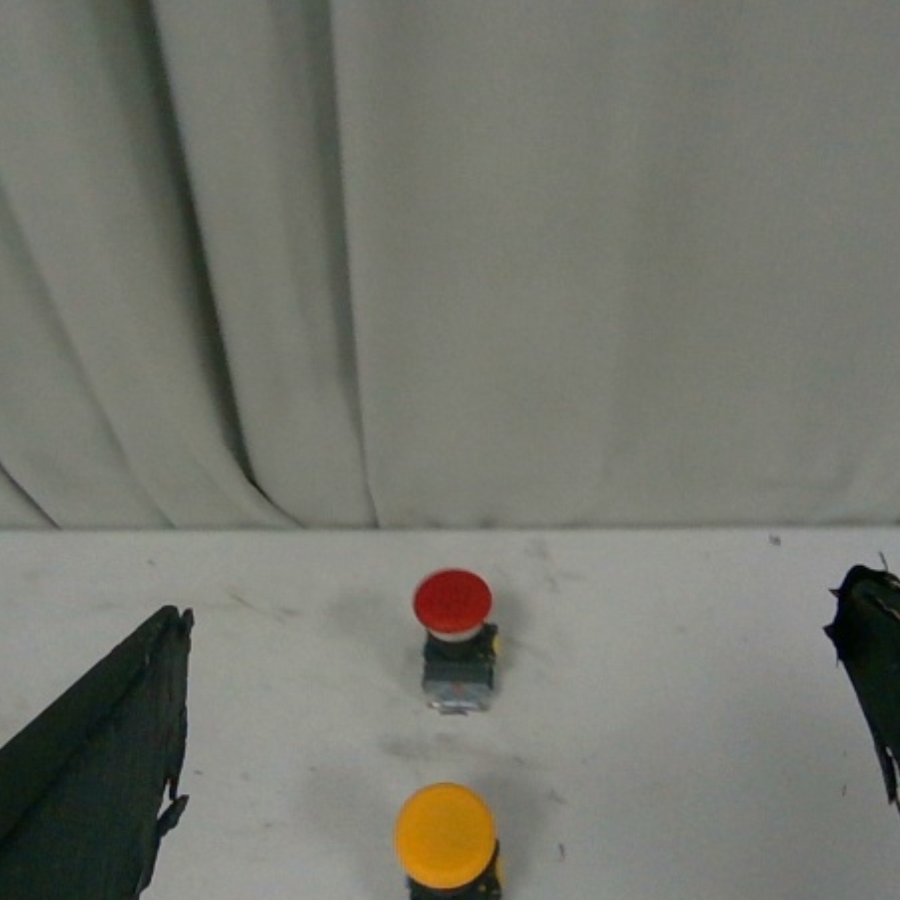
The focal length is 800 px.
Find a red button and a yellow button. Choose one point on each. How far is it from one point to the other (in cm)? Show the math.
Red button: at (454, 638), depth ≈ 37.1 cm
Yellow button: at (447, 841), depth ≈ 28.0 cm
Difference across the image ≈ 4.9 cm
Depth difference = 37.1 - 28.0 = 9.1 cm
Distance = √(difference across the image² + depth difference²) = √(4.9² + 9.1²) = 10.3 cm
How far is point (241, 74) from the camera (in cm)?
30.1
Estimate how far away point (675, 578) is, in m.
0.459
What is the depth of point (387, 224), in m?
0.345
